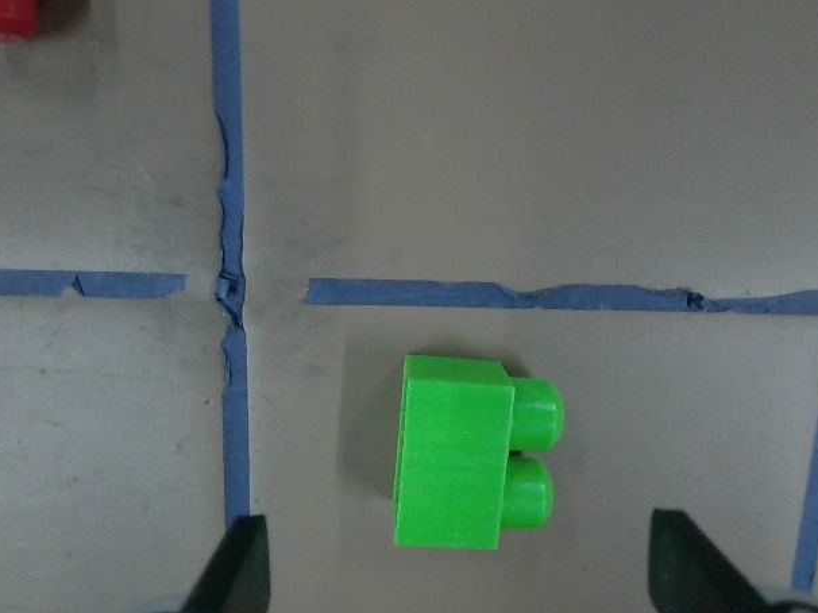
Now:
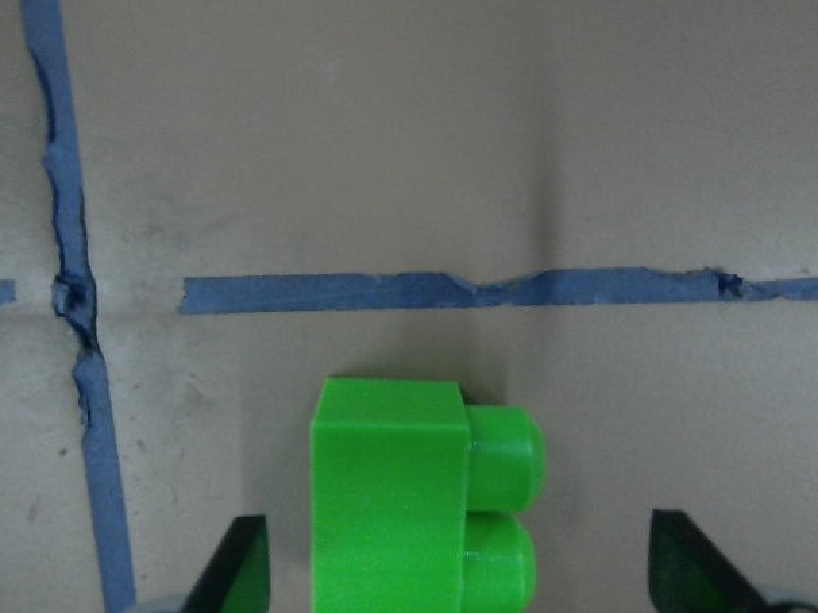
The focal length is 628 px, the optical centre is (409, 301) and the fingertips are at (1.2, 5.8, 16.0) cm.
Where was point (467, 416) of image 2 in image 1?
[512, 381]
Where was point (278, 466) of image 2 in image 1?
[365, 418]
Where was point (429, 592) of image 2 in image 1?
[480, 504]
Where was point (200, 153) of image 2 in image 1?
[329, 191]
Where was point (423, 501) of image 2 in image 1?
[481, 438]
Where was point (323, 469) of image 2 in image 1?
[411, 412]
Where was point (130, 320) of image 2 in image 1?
[267, 307]
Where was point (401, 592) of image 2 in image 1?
[461, 503]
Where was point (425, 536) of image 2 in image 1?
[480, 464]
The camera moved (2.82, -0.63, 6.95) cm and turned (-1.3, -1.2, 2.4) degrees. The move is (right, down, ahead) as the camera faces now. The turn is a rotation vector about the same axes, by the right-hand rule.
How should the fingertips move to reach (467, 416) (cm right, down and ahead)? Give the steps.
Match in image 1: (512, 381)
Lens distortion: small
Corrected for the turn = (512, 381) rotated by (1.3, 1.2, -2.4) degrees = (528, 362)
Shift in x = 528 - 467 = 61 px
Pixels from centre = 528 - 409 = 119 px
Depth = (focal length * move right - pixels from centre * move ahead) / shift = (628 * 2.82 - 119 * 6.95) / 61 = (1770.96 - 827.05) / 61 = 943.91 / 61 = 15.5 cm
Right of the camera = (x - centre x) * depth / focal length = (467 - 409) * 15.5 / 628 = 1.4 cm
Down from the camera = (y - centre y) * depth / focal length = (416 - 301) * 15.5 / 628 = 2.8 cm
From the fingertips = (right, down, depth) - fingertips = (1.4, 2.8, 15.5) - (1.2, 5.8, 16.0) = (0.2, -3.0, -0.5) cm
Between the fingers? no
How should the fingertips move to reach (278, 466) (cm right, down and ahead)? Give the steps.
Match in image 1: (365, 418)
Lens distortion: small
Corrected for the turn = (365, 418) rotated by (1.3, 1.2, -2.4) degrees = (383, 405)
Shift in x = 383 - 278 = 105 px
Pixels from centre = 383 - 409 = -26 px
Depth = (focal length * move right - pixels from centre * move ahead) / shift = (628 * 2.82 - (-26) * 6.95) / 105 = (1770.96 - (-180.7)) / 105 = 1951.66 / 105 = 18.6 cm
Right of the camera = (x - centre x) * depth / focal length = (278 - 409) * 18.6 / 628 = -3.9 cm
Down from the camera = (y - centre y) * depth / focal length = (466 - 301) * 18.6 / 628 = 4.9 cm
From the fingertips = (right, down, depth) - fingertips = (-3.9, 4.9, 18.6) - (1.2, 5.8, 16.0) = (-5.1, -0.9, 2.6) cm
Between the fingers? no
